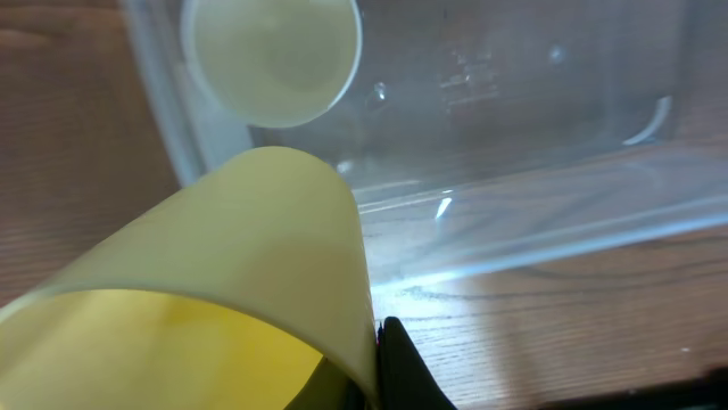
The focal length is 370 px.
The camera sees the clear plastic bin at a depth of 25.8 centimetres.
